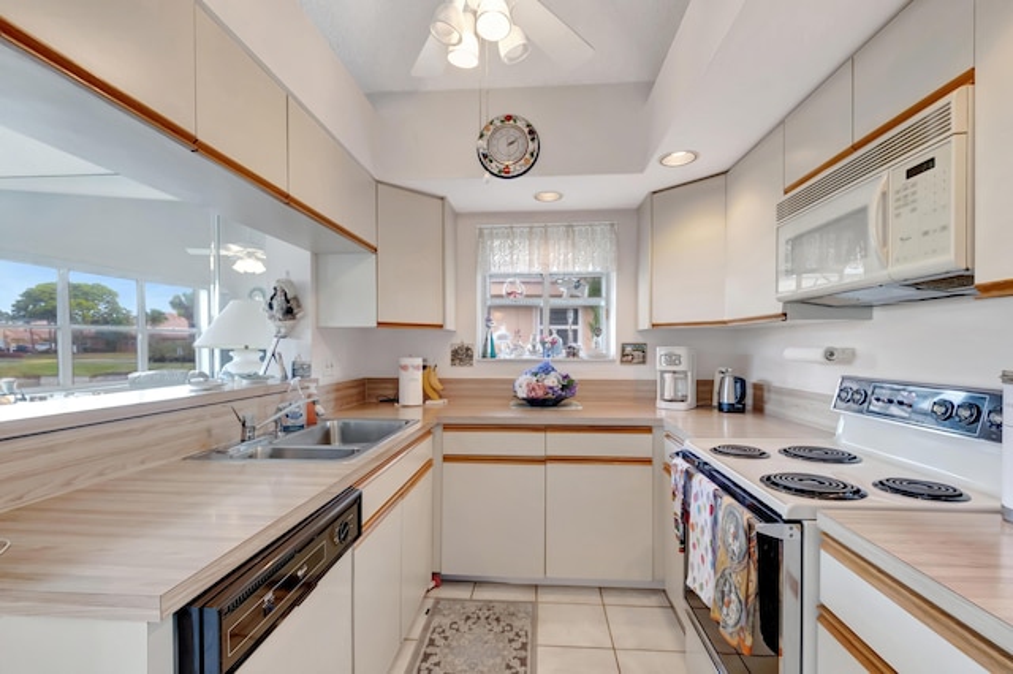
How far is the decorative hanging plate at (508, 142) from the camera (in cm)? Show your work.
Endpoints: (508, 113), (508, 179)
Physical size ≈ 27.1 cm
Apparent size = 179 − 113 = 66 px
Focal length ≈ 420 px
Depth = focal length × physical size / apparent size = 420 × 27.1 / 66 = 172.5 cm
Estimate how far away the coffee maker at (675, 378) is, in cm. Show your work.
Endpoints: (675, 346), (675, 410)
Physical size ≈ 36.3 cm
Apparent size = 410 − 346 = 64 px
Depth = focal length × physical size / apparent size = 420 × 36.3 / 64 = 238.2 cm
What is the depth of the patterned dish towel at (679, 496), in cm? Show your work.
Endpoints: (679, 456), (679, 548)
Physical size ≈ 34.2 cm
Apparent size = 548 − 456 = 92 px
Depth = focal length × physical size / apparent size = 420 × 34.2 / 92 = 156.1 cm
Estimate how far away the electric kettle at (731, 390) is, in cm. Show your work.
Endpoints: (730, 368), (730, 412)
Physical size ≈ 23.8 cm
Apparent size = 412 − 368 = 44 px
Depth = focal length × physical size / apparent size = 420 × 23.8 / 44 = 227.2 cm
